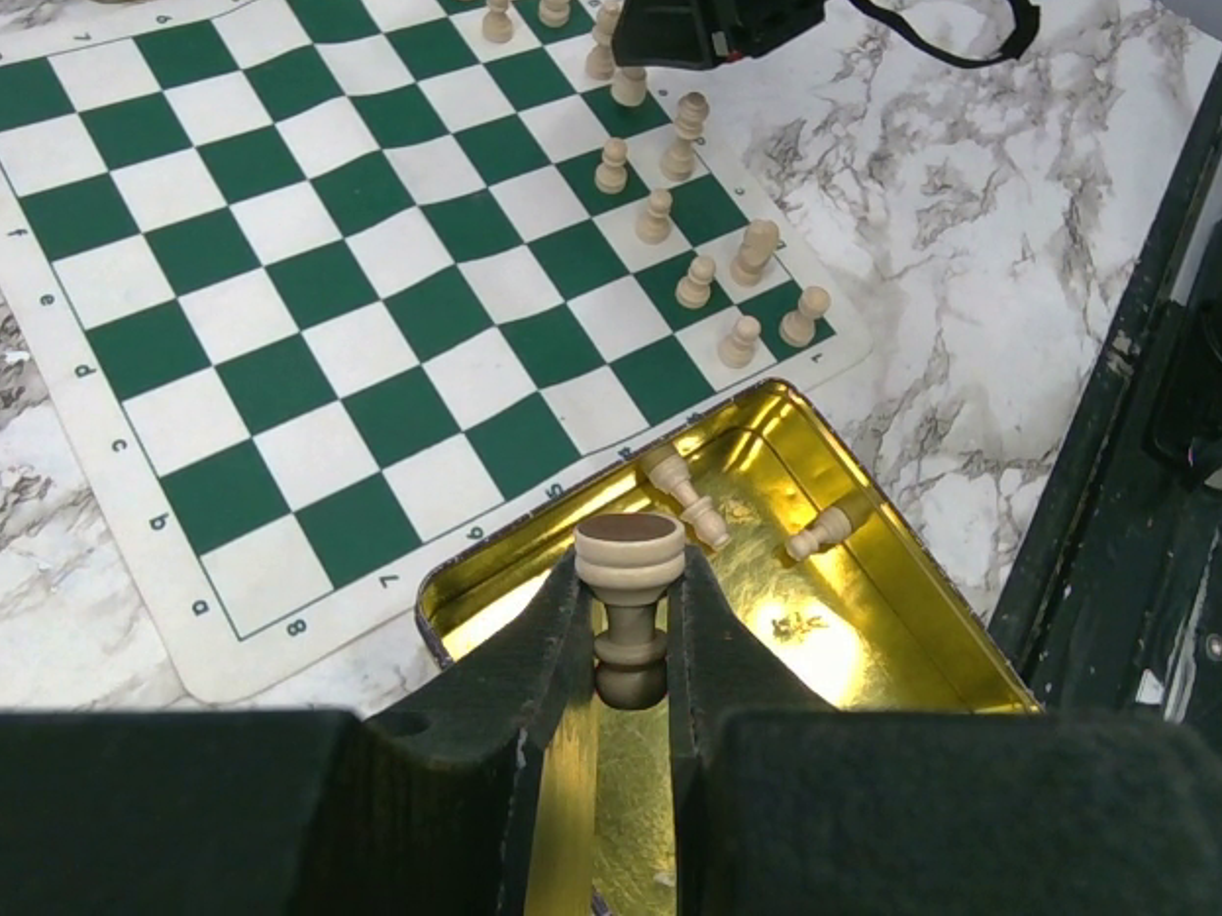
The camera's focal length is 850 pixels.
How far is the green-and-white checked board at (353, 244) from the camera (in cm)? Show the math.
Real size ≈ 32.0 cm
Edges: (52, 390), (663, 95)
Size in the image = √((663 − 52)² + (390 − 95)²) = 678 px
Distance = focal length × real size ÷ size in the image = 850 × 32.0 ÷ 678 = 40.1 cm
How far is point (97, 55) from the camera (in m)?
0.40
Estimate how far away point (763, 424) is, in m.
0.37
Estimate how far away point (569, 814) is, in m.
0.08
